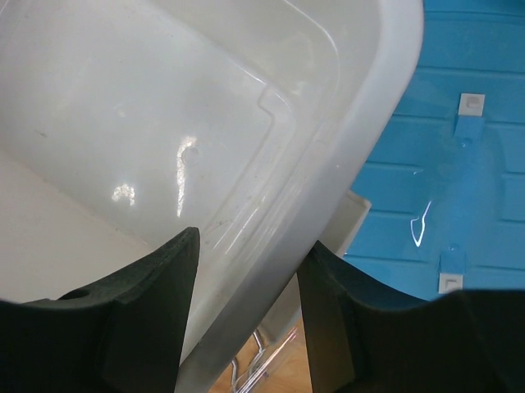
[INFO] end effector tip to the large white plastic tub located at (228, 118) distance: 0.16 m
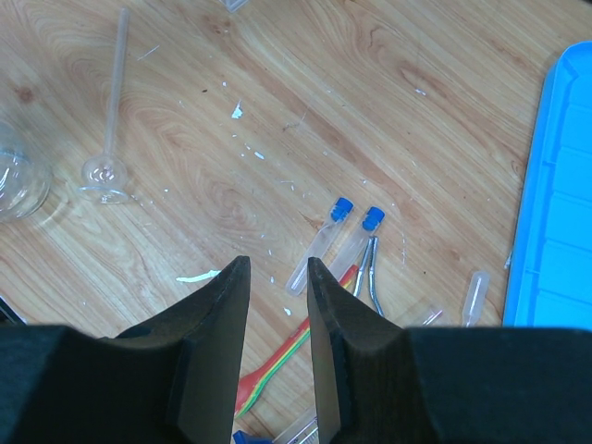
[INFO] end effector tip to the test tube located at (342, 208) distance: 0.14 m
